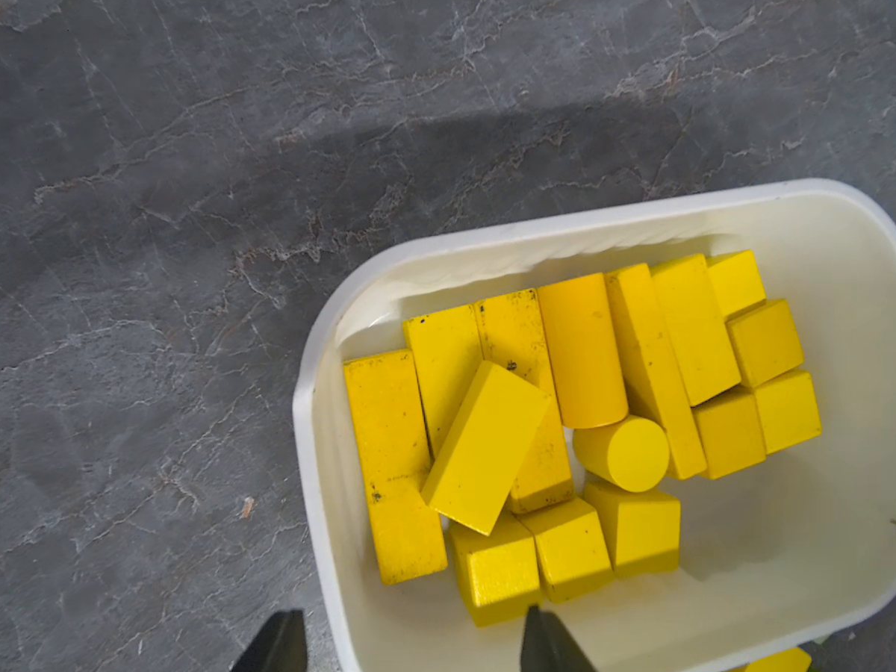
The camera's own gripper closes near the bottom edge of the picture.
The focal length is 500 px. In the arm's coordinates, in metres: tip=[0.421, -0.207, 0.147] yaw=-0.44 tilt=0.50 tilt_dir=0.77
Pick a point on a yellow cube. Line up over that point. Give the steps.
Yellow cube: pixel (764, 331)
Going straight down, the gripper lands at: (354, 486)
Gap right in the image ~ 0.179 m
Gap up in the image ~ 0.063 m
Image right, in the arm's axes = (cos(yaw), sin(yaw)) = (cos(-0.44), sin(-0.44)) = (0.905, -0.426)
Image up, in the arm's axes = (-sin(yaw), cos(yaw)) = (0.426, 0.905)
Move = gap right * image right + gap up * image up = 0.179 * (0.905, -0.426) + 0.063 * (0.426, 0.905) = (0.189, -0.019) m
New position = tip + move = (0.421, -0.207) + (0.189, -0.019) = (0.610, -0.226) m
Length of the move = sqrt(0.189**2 + (-0.019)**2) = 0.190 m
Lined up before moving (within 0.02 m)? 0.190 >= 0.02, so no
